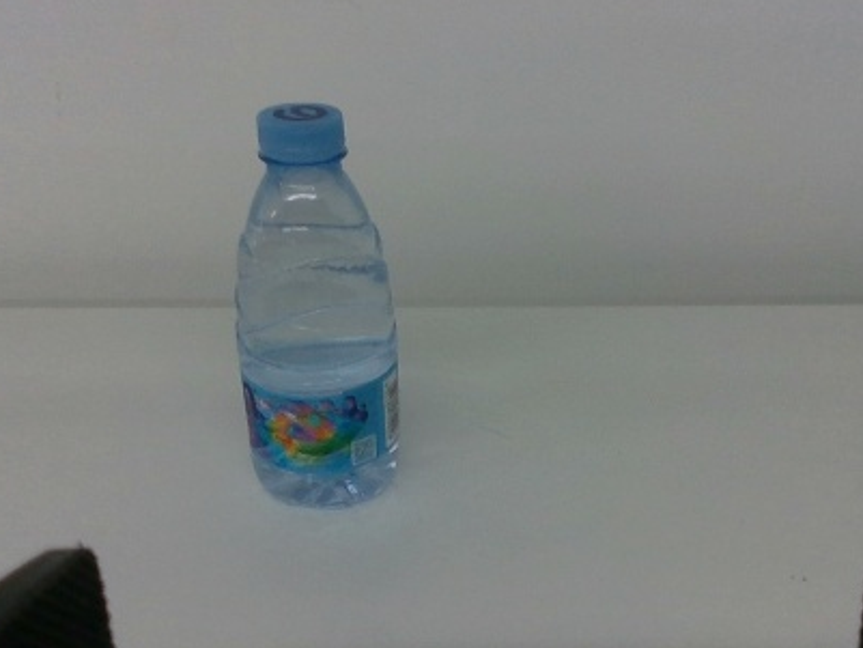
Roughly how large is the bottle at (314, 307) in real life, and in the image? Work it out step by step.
True span ≈ 16.1 cm
Endpoints: (304, 103), (325, 507)
Apparent span = sqrt((325 - 304)^2 + (507 - 103)^2) = 405 px
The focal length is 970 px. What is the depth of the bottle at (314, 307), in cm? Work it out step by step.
Depth = focal length * true span / apparent span = 970 * 16.1 / 405 = 38.6 cm
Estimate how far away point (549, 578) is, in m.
0.39
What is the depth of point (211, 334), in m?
0.57
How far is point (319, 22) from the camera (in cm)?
56.0
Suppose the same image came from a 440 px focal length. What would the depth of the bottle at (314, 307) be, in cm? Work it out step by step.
Depth = focal length * true span / apparent span = 440 * 16.1 / 405 = 17.5 cm
